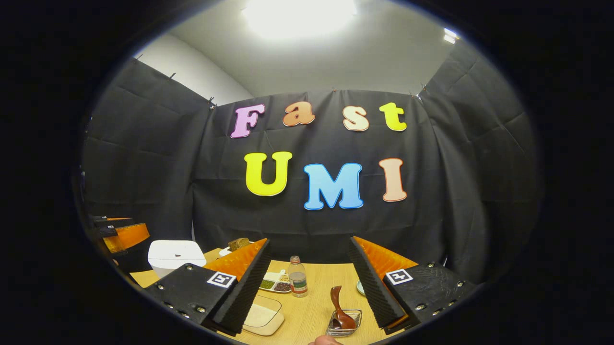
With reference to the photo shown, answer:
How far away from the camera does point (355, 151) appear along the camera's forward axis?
932 mm

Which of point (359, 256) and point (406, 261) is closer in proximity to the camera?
point (406, 261)

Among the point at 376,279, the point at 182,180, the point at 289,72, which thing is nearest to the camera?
the point at 376,279

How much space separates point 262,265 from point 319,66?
2419 millimetres

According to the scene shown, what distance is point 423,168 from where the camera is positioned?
0.799 meters

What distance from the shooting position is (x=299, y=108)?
3.428 ft

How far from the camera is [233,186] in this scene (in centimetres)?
92.1

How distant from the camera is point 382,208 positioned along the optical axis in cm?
82.4

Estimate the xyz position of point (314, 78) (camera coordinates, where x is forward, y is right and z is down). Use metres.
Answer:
(1.955, 0.092, -1.688)

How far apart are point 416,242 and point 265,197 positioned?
100.9 cm

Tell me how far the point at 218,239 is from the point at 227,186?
442mm

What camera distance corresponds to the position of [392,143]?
0.908 metres

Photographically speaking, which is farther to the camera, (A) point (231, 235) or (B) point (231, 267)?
(A) point (231, 235)

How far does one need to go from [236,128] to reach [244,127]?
0.068 m

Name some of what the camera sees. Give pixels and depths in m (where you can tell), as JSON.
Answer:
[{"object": "wooden spoon", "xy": [340, 315]}, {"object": "small bottle", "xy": [298, 281], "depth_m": 0.398}]

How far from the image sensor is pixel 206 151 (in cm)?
97.5

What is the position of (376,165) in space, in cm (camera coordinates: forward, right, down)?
(89.3, 42.0, -6.8)

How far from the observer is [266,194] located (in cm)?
91.4
